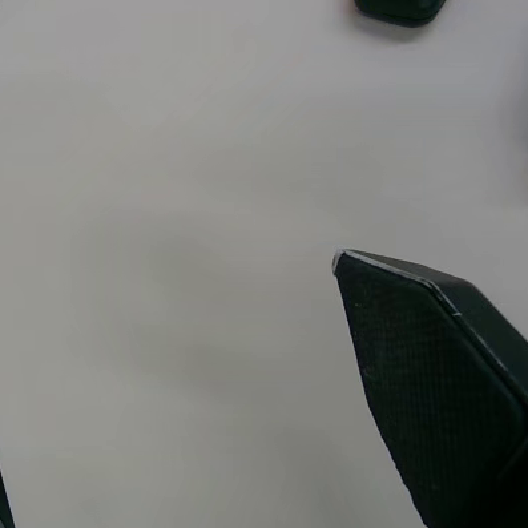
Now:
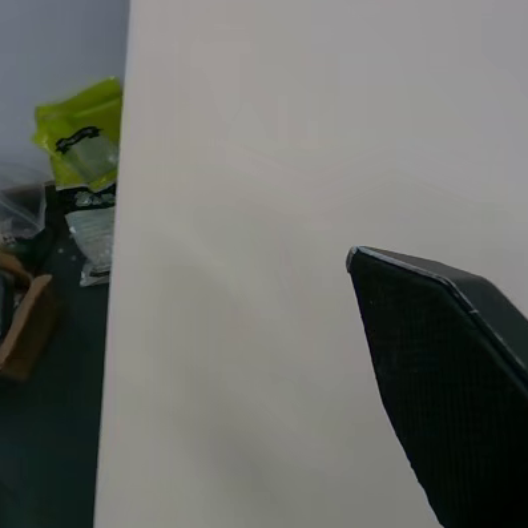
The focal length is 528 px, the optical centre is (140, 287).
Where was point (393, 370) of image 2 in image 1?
on the gripper
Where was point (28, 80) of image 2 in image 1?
out of view
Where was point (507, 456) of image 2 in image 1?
on the gripper
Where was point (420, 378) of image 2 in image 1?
on the gripper
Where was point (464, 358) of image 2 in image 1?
on the gripper
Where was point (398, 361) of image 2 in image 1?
on the gripper
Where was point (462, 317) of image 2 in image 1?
on the gripper
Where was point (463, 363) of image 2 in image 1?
on the gripper
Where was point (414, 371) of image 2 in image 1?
on the gripper
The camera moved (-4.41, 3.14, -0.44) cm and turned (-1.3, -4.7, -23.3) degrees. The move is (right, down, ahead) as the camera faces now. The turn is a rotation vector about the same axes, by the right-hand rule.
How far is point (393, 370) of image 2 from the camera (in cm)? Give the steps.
Same point in image 1: it moves with the camera, so can't triangulate
Depth by eye ≈ 8.5 cm
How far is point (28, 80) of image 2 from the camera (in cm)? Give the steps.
Same point in image 1: out of view, so can't triangulate
Depth by eye ≈ 81.8 cm
